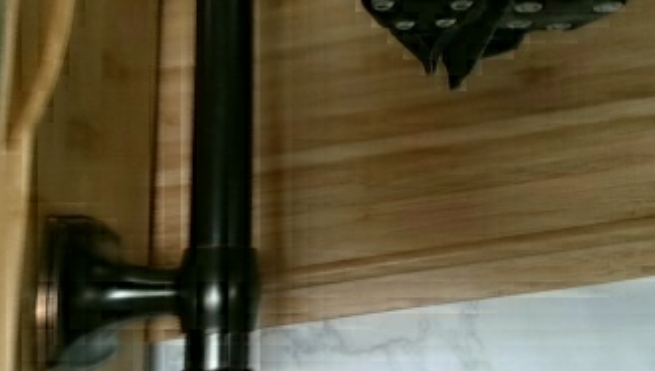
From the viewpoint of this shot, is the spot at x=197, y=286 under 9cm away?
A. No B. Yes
A. No
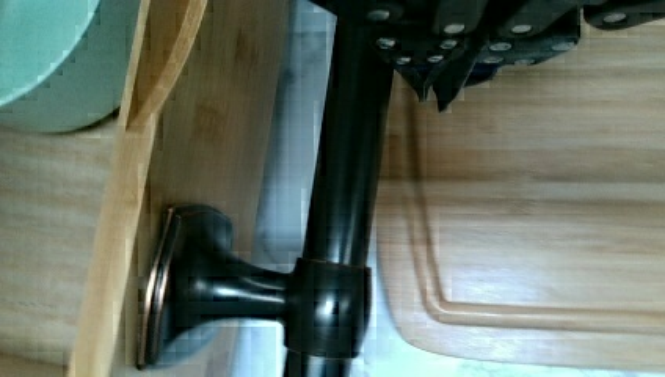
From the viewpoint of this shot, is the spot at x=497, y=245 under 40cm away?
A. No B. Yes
B. Yes
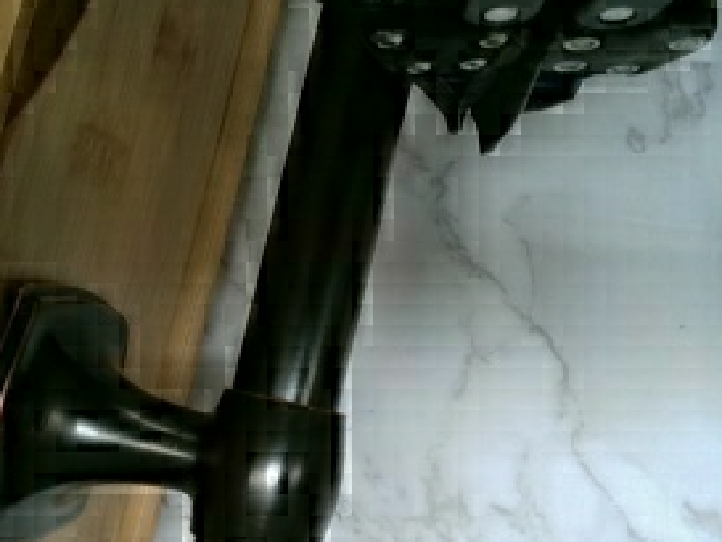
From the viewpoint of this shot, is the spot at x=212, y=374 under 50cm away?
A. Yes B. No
A. Yes
